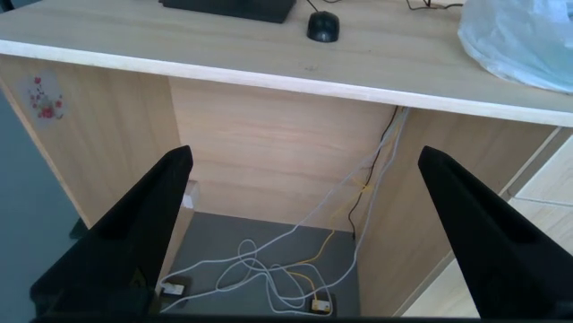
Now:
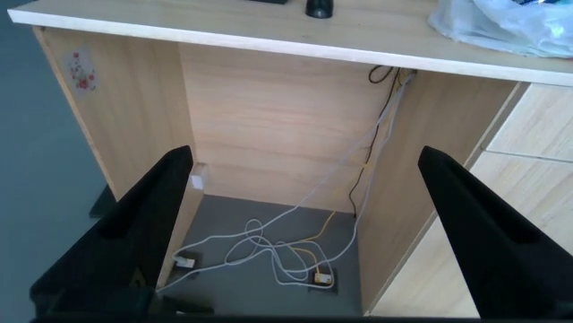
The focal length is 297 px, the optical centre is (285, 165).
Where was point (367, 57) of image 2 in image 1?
[384, 97]
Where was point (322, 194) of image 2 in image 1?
[320, 213]
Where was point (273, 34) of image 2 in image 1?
[270, 66]
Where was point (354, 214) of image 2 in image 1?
[353, 234]
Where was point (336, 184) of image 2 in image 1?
[335, 204]
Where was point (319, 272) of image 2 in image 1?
[316, 298]
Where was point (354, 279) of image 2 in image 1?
[354, 306]
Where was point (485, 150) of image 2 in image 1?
[514, 196]
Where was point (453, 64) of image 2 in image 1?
[487, 106]
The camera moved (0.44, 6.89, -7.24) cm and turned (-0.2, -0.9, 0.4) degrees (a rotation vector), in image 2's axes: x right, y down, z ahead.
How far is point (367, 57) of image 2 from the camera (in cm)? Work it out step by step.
Same point in image 1: (384, 97)
Lens distortion: small
Without the rotation = (384, 97) rotated by (0.2, 0.9, -0.4) degrees = (389, 95)
Shift in y = 95 - 57 = 38 px
Pixels from centre = 95 - 165 = -70 px
Depth = (focal length * move down - pixels from centre * move ahead) / shift = (297 * 6.89 - (-70) * (-7.24)) / 38 = (2046.33 - 506.8) / 38 = 1539.53 / 38 = 40.5 cm
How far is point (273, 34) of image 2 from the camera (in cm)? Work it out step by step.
Same point in image 1: (270, 66)
Lens distortion: small
Without the rotation = (270, 66) rotated by (0.2, 0.9, -0.4) degrees = (274, 65)
Shift in y = 65 - 34 = 31 px
Pixels from centre = 65 - 165 = -100 px
Depth = (focal length * move down - pixels from centre * move ahead) / shift = (297 * 6.89 - (-100) * (-7.24)) / 31 = (2046.33 - 724) / 31 = 1322.33 / 31 = 42.7 cm
